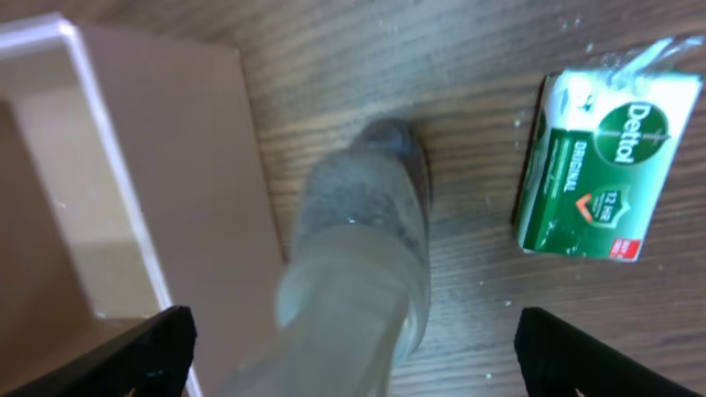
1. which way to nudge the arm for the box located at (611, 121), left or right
Confirmed: right.
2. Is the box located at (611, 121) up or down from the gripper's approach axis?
The gripper should go up.
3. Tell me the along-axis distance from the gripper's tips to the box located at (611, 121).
About 8.5 centimeters, forward only.
